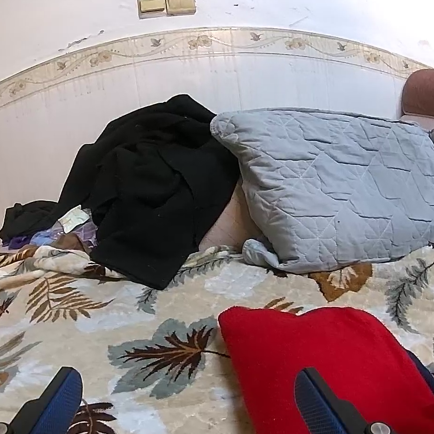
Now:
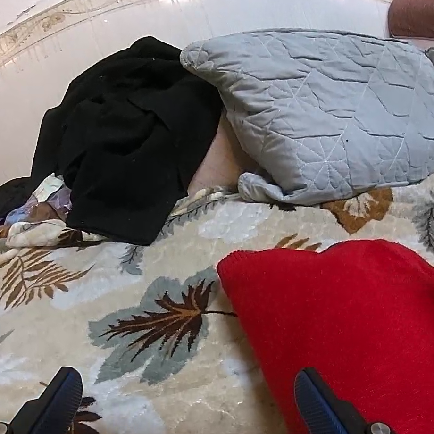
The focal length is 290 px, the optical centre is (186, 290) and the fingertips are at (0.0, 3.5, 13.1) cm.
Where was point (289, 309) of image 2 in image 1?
[267, 355]
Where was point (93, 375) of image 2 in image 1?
[111, 387]
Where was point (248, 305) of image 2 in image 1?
[239, 350]
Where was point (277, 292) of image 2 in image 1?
[260, 343]
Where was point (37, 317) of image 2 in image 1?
[63, 334]
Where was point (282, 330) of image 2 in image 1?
[264, 372]
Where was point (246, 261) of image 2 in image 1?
[242, 315]
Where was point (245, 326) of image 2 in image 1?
[235, 366]
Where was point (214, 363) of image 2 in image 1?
[207, 389]
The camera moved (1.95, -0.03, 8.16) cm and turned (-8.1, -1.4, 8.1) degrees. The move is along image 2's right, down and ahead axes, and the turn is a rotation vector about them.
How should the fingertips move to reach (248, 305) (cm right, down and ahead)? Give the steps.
In image 1: (239, 350)
Lens distortion: small
Without the rotation = (239, 350) rotated by (8.1, 1.4, -8.1) degrees = (250, 300)
Disparity in y = 300 − 305 = -5 px, too small to triangulate
Depth ≈ 21.0 cm
Right of the camera = (x − centre x) × depth / focal length = (248 − 186) × 21.0 / 290 = 4.5 cm
Down from the camera = (y − centre y) × depth / focal length = (305 − 290) × 21.0 / 290 = 1.1 cm
From the fingertips = (right, down, depth) − fingertips = (4.5, 1.1, 21.0) − (0.0, 3.5, 13.1) = (4.5, -2.4, 7.9) cm
Between the fingers? no
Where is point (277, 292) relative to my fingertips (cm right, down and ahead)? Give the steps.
In image 1: (260, 343)
Lens distortion: small
Without the rotation = (260, 343) rotated by (8.1, 1.4, -8.1) degrees = (270, 290)
Disparity in x = 270 − 277 = -7 px, too small to triangulate
Depth ≈ 19.2 cm
Right of the camera ≈ 6.3 cm
Down from the camera ≈ 0.1 cm
From the fingertips = (right, down, depth) − fingertips = (6.3, 0.1, 19.2) − (0.0, 3.5, 13.1) = (6.3, -3.4, 6.1) cm
Between the fingers? no
